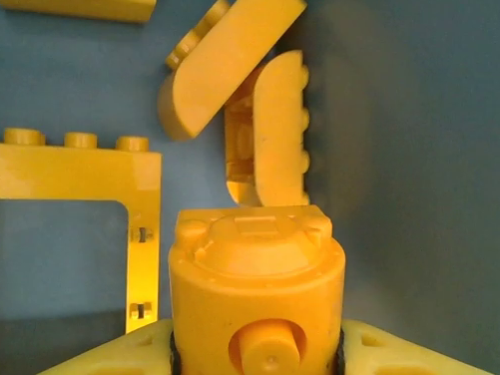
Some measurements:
**Question:** To line the tool tip up with the grey bin at x=420, y=106, do you move up or down in the image? Answer in a sentence.
**Answer:** In my own camera frame, to point at the grey bin at x=420, y=106 I have to go up.

**Question:** how far do the fingers have to go forward to get to the grey bin at x=420, y=106
(in cm) Answer in a sentence.
**Answer:** Along where the gripper points, the separation between its tips and the grey bin at x=420, y=106 is 3.2 centimeters.

**Question:** Shift needed to aim at the round yellow lego at x=257, y=296, excluding any forward motion in cm? Answer in a sentence.
**Answer:** For a straight-on approach to the round yellow lego at x=257, y=296, shift the end effector 0.0 centimeters to the left and 3.0 centimeters up.

**Question:** What depth would a depth sensor at the camera report for the round yellow lego at x=257, y=296 in cm? Answer in a sentence.
**Answer:** The distance between the lens and the round yellow lego at x=257, y=296 is 6.3 centimeters.

**Question:** Should you shift left or right to be lined up with the grey bin at x=420, y=106? Answer in a sentence.
**Answer:** To line up with the grey bin at x=420, y=106, the gripper must shift right.

